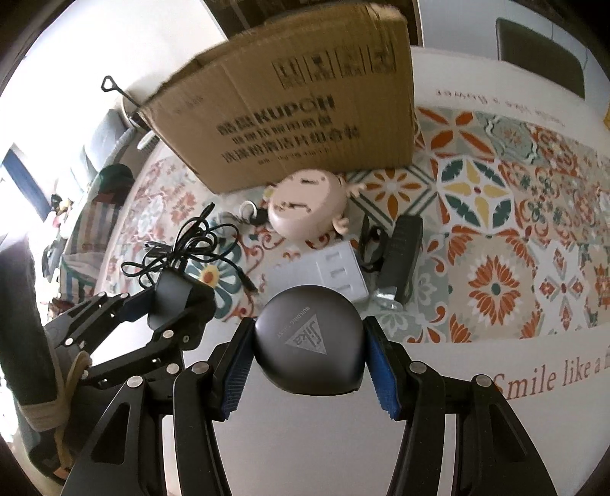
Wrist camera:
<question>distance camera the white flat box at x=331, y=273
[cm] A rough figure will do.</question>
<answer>About 18 cm from the camera.</answer>
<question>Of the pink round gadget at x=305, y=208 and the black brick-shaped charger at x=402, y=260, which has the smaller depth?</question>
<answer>That would be the black brick-shaped charger.</answer>
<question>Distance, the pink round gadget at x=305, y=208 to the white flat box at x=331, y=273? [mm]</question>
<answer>Straight line: 55 mm.</answer>
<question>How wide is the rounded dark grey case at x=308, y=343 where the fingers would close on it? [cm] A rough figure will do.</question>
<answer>Roughly 5 cm.</answer>
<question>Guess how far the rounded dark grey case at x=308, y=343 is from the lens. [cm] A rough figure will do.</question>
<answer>10 cm, roughly.</answer>
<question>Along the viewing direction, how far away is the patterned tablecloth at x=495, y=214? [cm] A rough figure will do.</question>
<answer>The patterned tablecloth at x=495, y=214 sits about 17 cm away.</answer>
